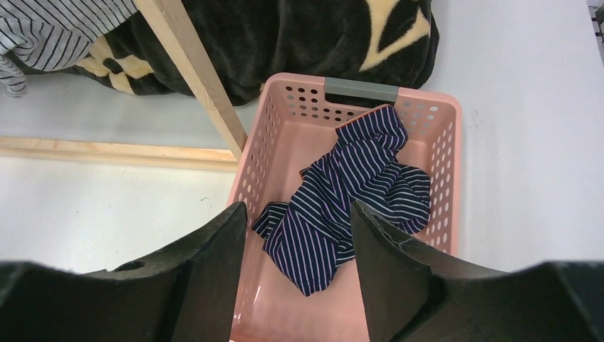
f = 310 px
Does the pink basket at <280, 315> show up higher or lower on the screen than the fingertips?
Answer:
In the photo, the pink basket at <280, 315> appears lower than the fingertips.
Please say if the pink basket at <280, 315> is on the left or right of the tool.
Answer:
Pretty sure it's left.
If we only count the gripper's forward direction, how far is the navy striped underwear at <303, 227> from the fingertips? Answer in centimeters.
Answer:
About 7.4 cm.
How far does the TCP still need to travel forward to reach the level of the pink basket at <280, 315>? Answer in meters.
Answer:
It's 0.007 m.
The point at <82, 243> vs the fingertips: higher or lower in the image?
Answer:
In the image, the point at <82, 243> appears lower than the fingertips.
